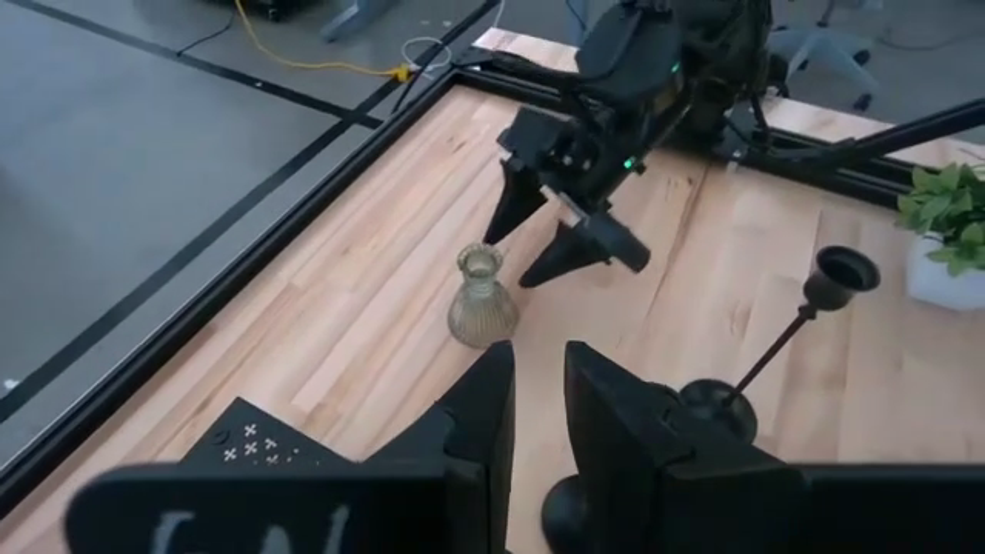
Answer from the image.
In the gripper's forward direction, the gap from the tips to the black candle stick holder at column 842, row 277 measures 159mm.
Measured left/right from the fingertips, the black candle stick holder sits 179mm right.
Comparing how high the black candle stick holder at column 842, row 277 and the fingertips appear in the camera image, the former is higher.
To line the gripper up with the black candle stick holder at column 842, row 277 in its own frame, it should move 179mm right and 35mm down.
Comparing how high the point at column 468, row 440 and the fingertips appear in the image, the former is lower.
